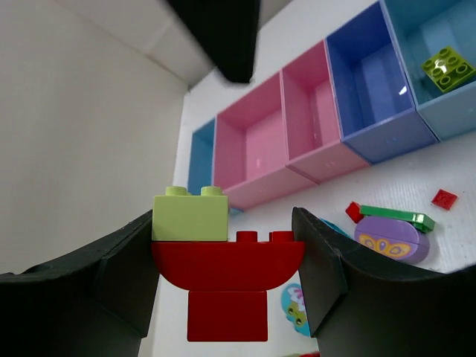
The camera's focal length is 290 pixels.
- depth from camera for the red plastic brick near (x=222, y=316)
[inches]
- 4.6 in or so.
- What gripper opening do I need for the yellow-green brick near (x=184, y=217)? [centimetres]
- I'd estimate 1.9 cm.
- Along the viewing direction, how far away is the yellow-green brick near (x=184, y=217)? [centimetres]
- It's roughly 12.1 cm from the lens.
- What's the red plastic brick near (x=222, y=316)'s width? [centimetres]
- Approximately 1.9 cm.
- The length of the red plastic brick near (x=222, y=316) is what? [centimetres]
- I'd put the red plastic brick near (x=222, y=316) at 3.1 cm.
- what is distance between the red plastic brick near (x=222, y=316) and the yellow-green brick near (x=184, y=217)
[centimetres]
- That's roughly 4.3 cm.
